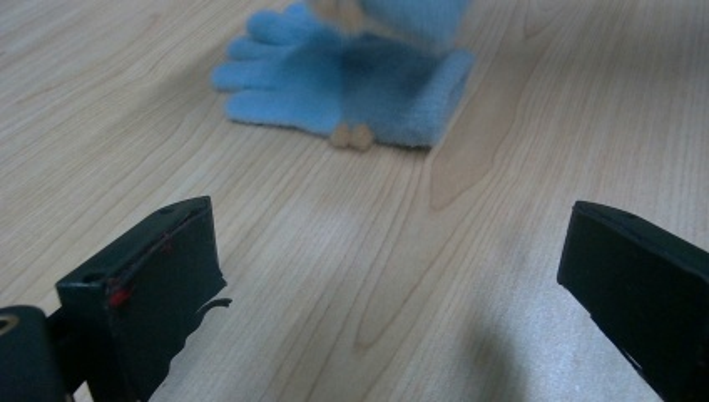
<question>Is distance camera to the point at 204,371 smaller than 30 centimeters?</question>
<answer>Yes.</answer>
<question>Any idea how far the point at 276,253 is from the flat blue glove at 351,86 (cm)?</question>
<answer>About 8.4 centimeters.</answer>
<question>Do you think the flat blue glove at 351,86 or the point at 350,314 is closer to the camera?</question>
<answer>The point at 350,314.</answer>
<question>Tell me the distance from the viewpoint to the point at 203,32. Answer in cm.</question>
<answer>About 22.5 centimeters.</answer>
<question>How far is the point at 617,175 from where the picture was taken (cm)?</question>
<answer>About 14.5 centimeters.</answer>
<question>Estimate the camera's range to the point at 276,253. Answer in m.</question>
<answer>About 0.135 meters.</answer>
